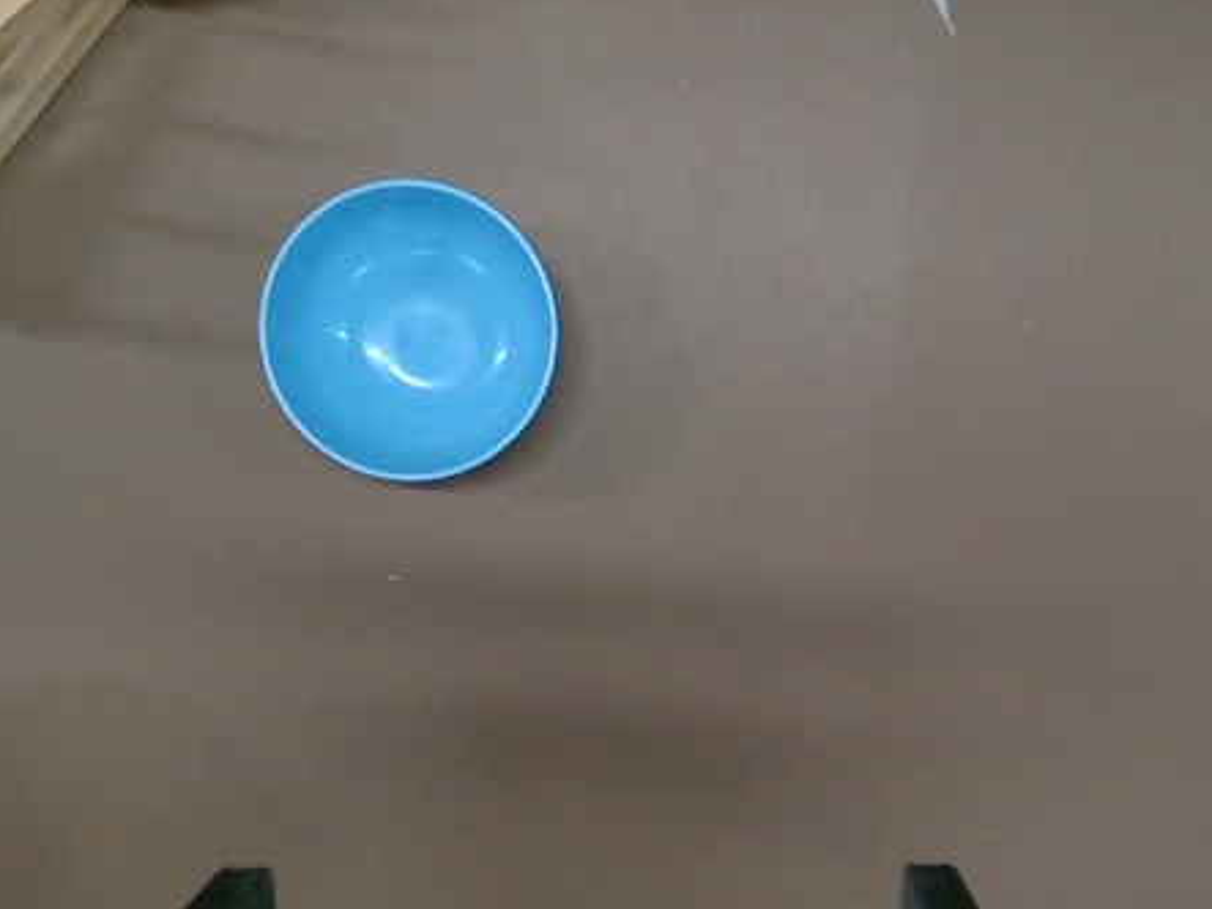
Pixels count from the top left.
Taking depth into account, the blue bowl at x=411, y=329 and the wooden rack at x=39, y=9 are 8.2 inches apart.
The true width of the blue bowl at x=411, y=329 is 5.2 inches.
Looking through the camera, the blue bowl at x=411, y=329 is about 20.1 inches away.
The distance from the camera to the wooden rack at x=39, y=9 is 18.0 inches.
